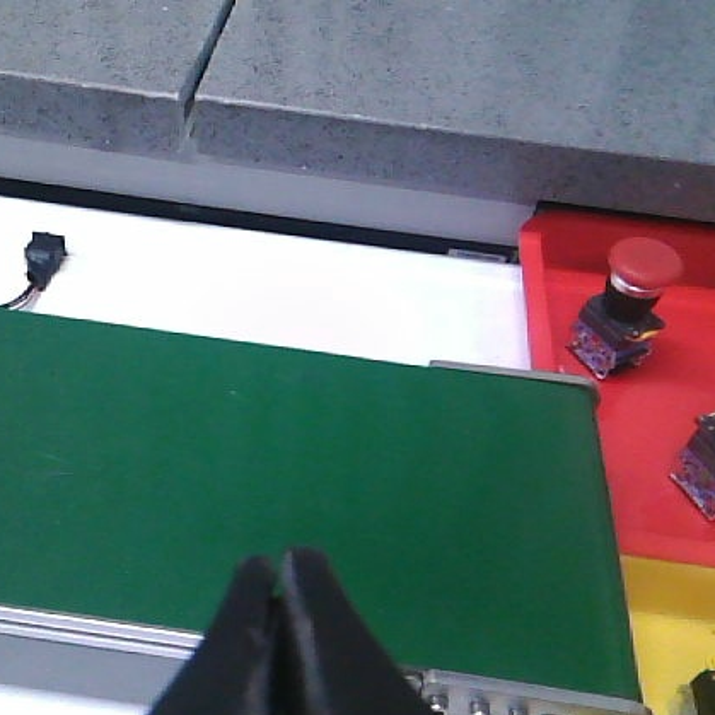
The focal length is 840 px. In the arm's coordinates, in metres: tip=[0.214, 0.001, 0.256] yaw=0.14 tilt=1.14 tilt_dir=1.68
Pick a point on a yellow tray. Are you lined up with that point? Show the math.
Yellow tray: at (693, 613)
Spot straight below the gripper: below the image
Offset right in the image: about 0.197 m
Offset up in the image: about 0.139 m
Image right, in the arm's axes = (cos(yaw), sin(yaw)) = (cos(0.14), sin(0.14)) = (0.990, 0.140)
Image up, in the arm's axes = (-sin(yaw), cos(yaw)) = (-0.140, 0.990)
Move = offset right * image right + offset up * image up = 0.197 * (0.990, 0.140) + 0.139 * (-0.140, 0.990) = (0.176, 0.165) m
Target = tip + move = (0.214, 0.001) + (0.176, 0.165) = (0.390, 0.166) m
Distance to move = sqrt(0.176^2 + 0.165^2) = 0.241 m
Lined up (within 0.02 m)? 0.241 >= 0.02, so no
